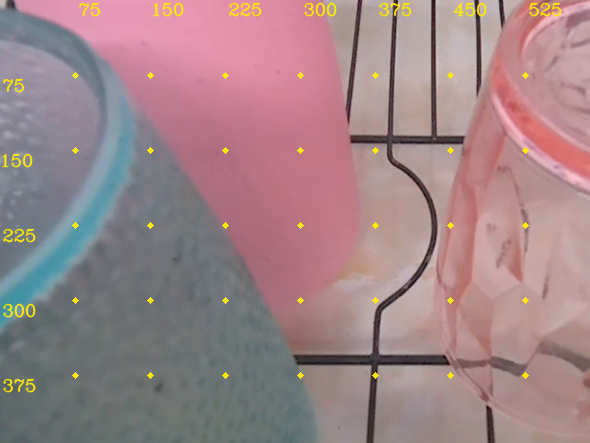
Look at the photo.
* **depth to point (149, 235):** 9 centimetres
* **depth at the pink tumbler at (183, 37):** 13 centimetres
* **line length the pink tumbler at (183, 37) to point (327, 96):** 4 centimetres
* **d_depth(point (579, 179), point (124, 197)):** 2 centimetres
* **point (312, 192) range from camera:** 17 centimetres
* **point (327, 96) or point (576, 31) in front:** point (576, 31)
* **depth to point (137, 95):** 14 centimetres
